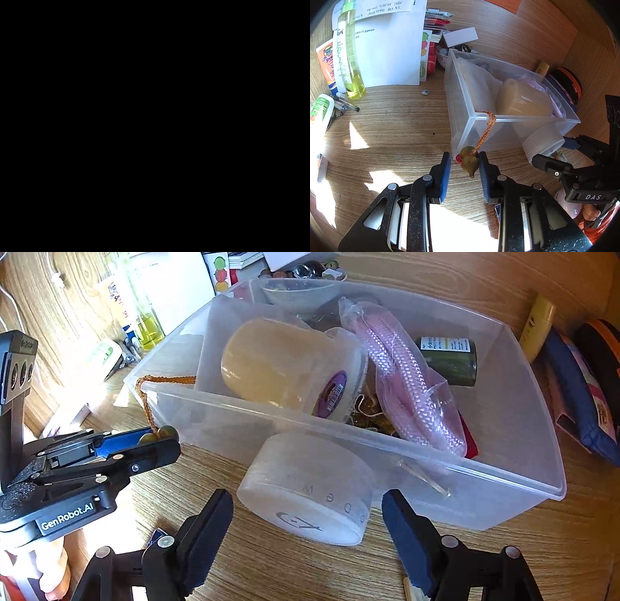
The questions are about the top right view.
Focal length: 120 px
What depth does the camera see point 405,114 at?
16 centimeters

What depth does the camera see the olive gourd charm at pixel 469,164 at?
10 centimeters

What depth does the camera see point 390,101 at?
17 centimeters

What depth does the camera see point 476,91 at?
13 centimeters

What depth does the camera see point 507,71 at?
22 centimeters

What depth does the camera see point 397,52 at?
15 centimeters

